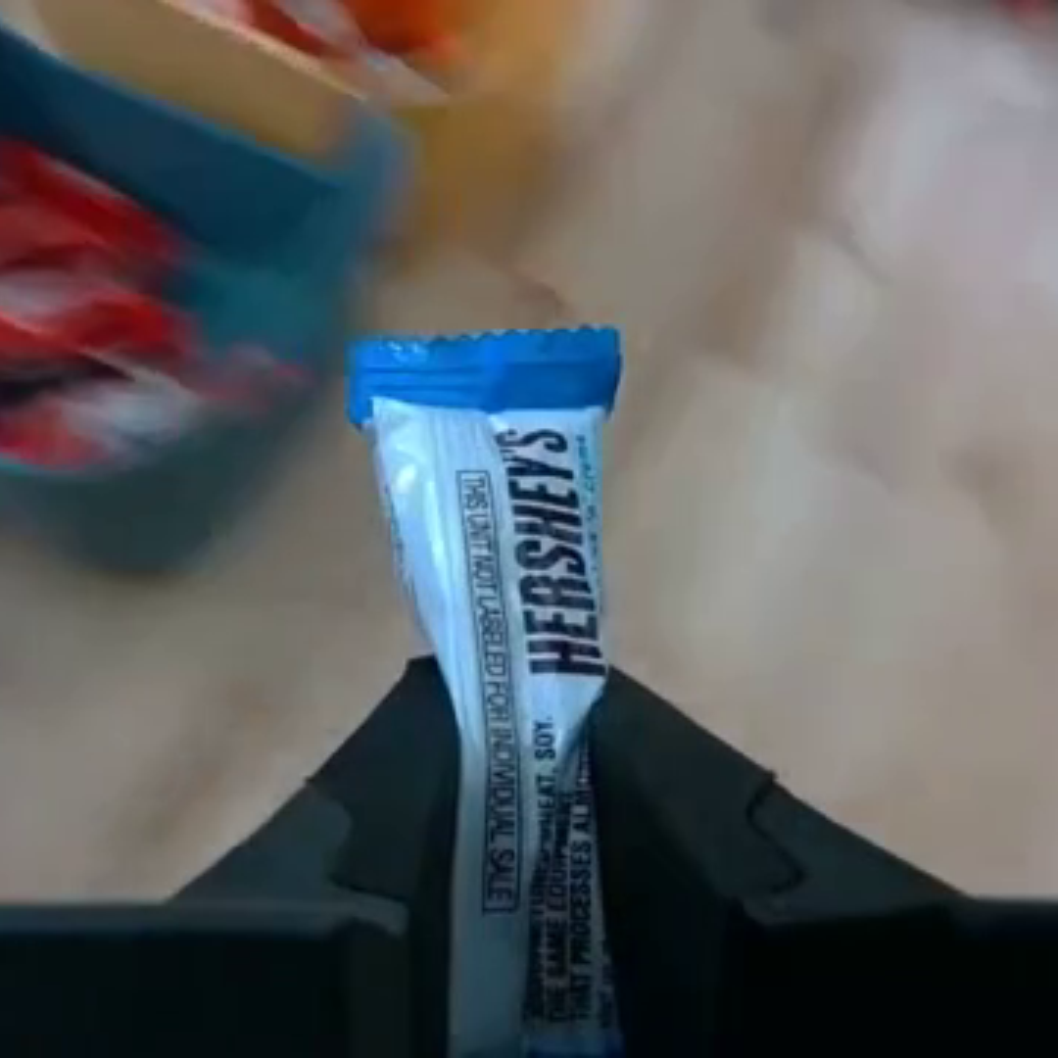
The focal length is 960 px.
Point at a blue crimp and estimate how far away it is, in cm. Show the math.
Location: (509, 368)
Endpoints: (352, 381), (619, 365)
Apparent size = sqrt((619 - 352)^2 + (381 - 365)^2) = 267 px
Physical size: about 3.2 cm
Distance = focal length * physical size / apparent size = 960 * 3.2 / 267 = 11.5 cm
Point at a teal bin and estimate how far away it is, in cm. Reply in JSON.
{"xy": [280, 218], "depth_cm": 29.5}
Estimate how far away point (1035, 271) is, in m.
0.339
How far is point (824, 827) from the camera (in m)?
0.068
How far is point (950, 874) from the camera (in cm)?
23.1
